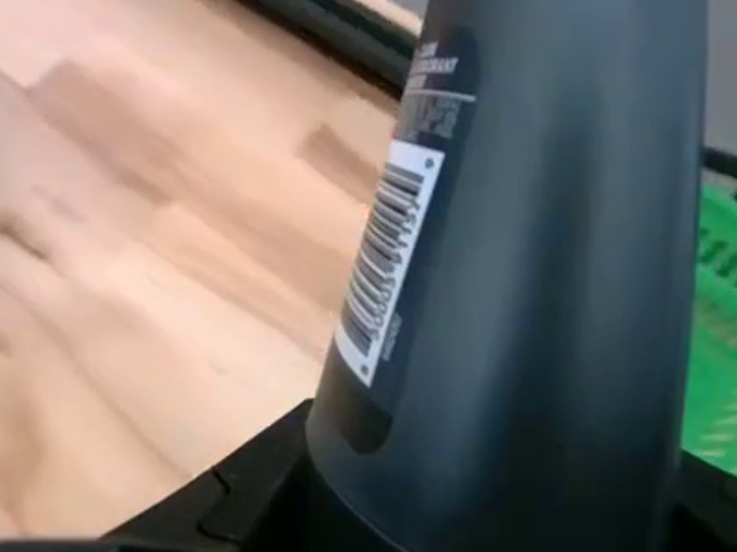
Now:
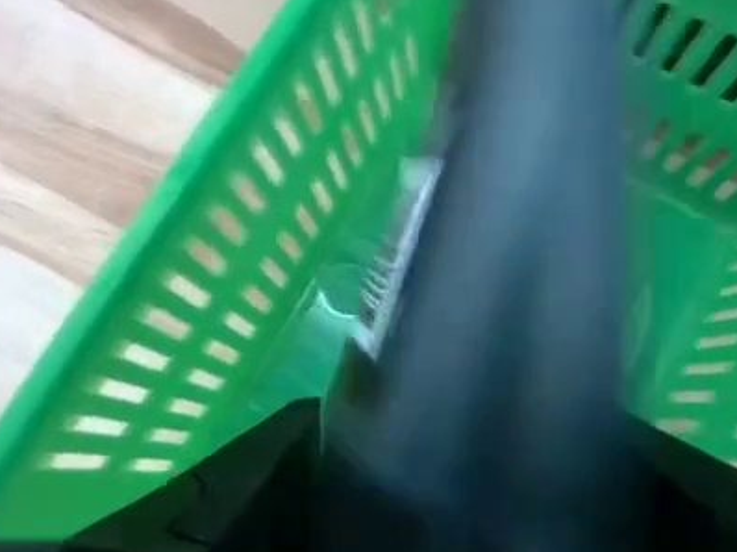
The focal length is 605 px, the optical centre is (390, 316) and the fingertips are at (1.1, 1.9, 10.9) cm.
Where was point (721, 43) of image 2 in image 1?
out of view
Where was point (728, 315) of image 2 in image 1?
[729, 422]
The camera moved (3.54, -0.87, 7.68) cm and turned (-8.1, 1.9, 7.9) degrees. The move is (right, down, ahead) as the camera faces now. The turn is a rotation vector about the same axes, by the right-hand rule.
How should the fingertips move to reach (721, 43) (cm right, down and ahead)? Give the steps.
Match in image 1: out of view, so can't triangulate
Depth ~ 11.5 cm
Right of the camera ~ 6.4 cm
Down from the camera ~ -5.3 cm
From the fingertips = (right, down, depth) - fingertips = (6.4, -5.3, 11.5) - (1.1, 1.9, 10.9) = (5.3, -7.2, 0.6) cm
Between the fingers? no
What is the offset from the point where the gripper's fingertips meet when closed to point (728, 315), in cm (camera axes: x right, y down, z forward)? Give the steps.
Match in image 1: (729, 422)
Lens distortion: small
Without the rotation = (729, 422) rotated by (8.1, -1.9, -7.9) degrees = (705, 290)
Parallax in y = 290 - 315 = -25 px
Pixels from centre = 290 - 316 = -26 px
Depth = (focal length * move down - pixels from centre * move ahead) / parallax = (605 * (-0.87) - (-26) * 7.68) / (-25) = (-526.35 - (-199.68)) / (-25) = -326.67 / (-25) = 13.1 cm
Right of the camera = (x - centre x) * depth / focal length = (728 - 390) * 13.1 / 605 = 7.3 cm
Down from the camera = (y - centre y) * depth / focal length = (315 - 316) * 13.1 / 605 = 0.0 cm
From the fingertips = (right, down, depth) - fingertips = (7.3, 0.0, 13.1) - (1.1, 1.9, 10.9) = (6.2, -1.9, 2.2) cm
Between the fingers? no
